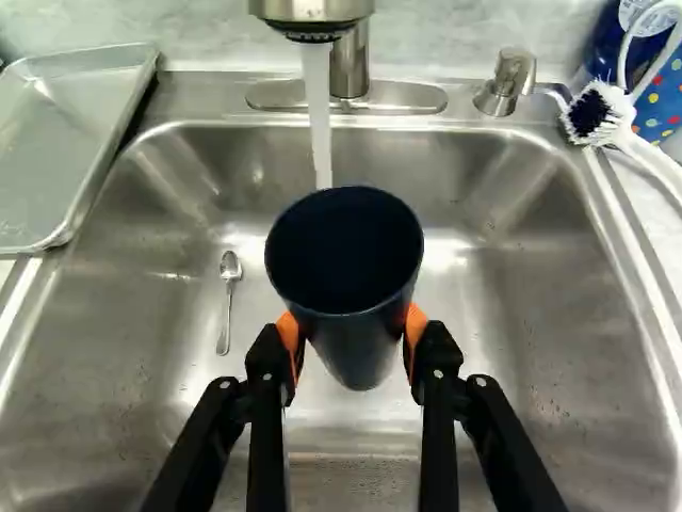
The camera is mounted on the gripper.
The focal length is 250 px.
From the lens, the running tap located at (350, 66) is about 281 mm away.
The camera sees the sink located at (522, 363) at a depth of 357 mm.
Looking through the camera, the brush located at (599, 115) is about 271 mm away.
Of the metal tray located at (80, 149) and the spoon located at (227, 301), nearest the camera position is the metal tray.
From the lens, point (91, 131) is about 302 mm away.
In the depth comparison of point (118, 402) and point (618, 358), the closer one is point (618, 358).
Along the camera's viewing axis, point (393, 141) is 336 mm out.
